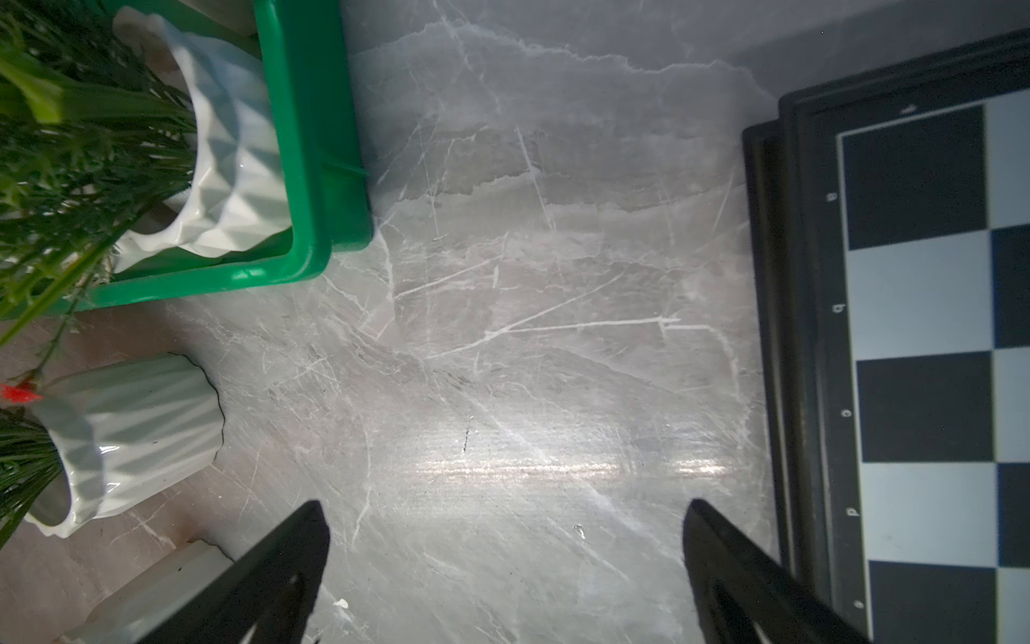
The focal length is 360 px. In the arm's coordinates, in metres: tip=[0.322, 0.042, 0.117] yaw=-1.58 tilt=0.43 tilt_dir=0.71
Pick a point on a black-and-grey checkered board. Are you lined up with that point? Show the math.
Black-and-grey checkered board: pixel (920, 335)
Where the gripper would land: (563, 386)
Gap right in the image ≈ 0.123 m
Gap up in the image ≈ 0.041 m
Image right, in the arm's axes = (cos(yaw), sin(yaw)) = (cos(-1.58), sin(-1.58)) = (-0.009, -1.000)
Image up, in the arm's axes = (-sin(yaw), cos(yaw)) = (1.000, -0.009)
Move = gap right · image right + gap up · image up = 0.123 · (-0.009, -1.000) + 0.041 · (1.000, -0.009) = (0.040, -0.123) m
Target = tip + move = (0.322, 0.042) + (0.040, -0.123) = (0.362, -0.081) m
Length of the move = √(0.040² + (-0.123)²) = 0.129 m
Lined up (within 0.02 m)? 0.129 ≥ 0.02, so no
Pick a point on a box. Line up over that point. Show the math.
Box: pixel (313, 140)
Where the gripper would land: (563, 386)
Gap right in the image ≈ -0.103 m
Gap up in the image ≈ 0.110 m
Image right, in the arm's axes = (cos(yaw), sin(yaw)) = (cos(-1.58), sin(-1.58)) = (-0.009, -1.000)
Image up, in the arm's axes = (-sin(yaw), cos(yaw)) = (1.000, -0.009)
Move = gap right · image right + gap up · image up = -0.103 · (-0.009, -1.000) + 0.110 · (1.000, -0.009) = (0.111, 0.102) m
Target = tip + move = (0.322, 0.042) + (0.111, 0.102) = (0.433, 0.144) m
Length of the move = √(0.111² + 0.102²) = 0.151 m
Lined up before the move (within 0.02 m)? 0.151 ≥ 0.02, so no
